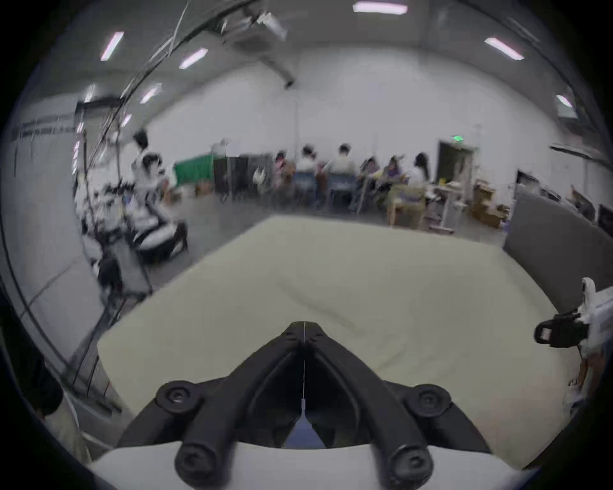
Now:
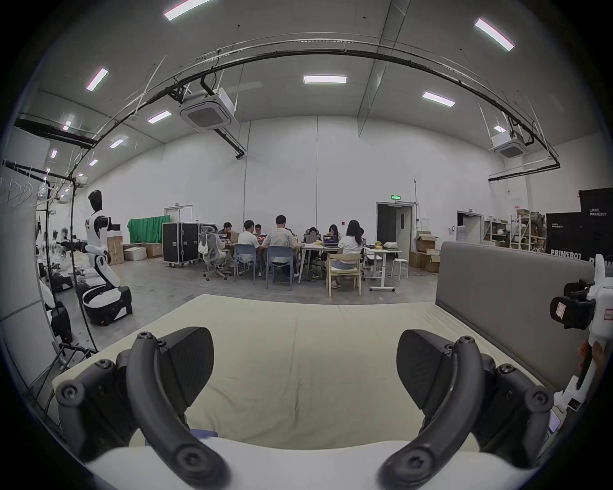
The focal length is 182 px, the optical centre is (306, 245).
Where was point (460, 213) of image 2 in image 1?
[519, 172]
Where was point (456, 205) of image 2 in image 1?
[517, 162]
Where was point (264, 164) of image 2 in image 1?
[316, 93]
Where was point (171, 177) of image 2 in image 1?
[215, 115]
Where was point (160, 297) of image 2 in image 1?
[217, 227]
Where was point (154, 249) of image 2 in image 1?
[203, 186]
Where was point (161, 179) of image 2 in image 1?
[204, 118]
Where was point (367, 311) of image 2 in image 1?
[447, 243]
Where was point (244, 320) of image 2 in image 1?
[329, 238]
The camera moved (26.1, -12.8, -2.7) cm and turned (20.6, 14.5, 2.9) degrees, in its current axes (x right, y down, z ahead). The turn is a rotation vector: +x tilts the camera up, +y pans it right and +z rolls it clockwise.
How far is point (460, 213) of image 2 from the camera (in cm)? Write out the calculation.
In image 1: (519, 172)
Lens distortion: too large to triangulate
Estimated depth ≈ 575.1 cm
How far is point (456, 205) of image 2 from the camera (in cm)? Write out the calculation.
In image 1: (517, 162)
Lens distortion: too large to triangulate
Estimated depth ≈ 551.9 cm
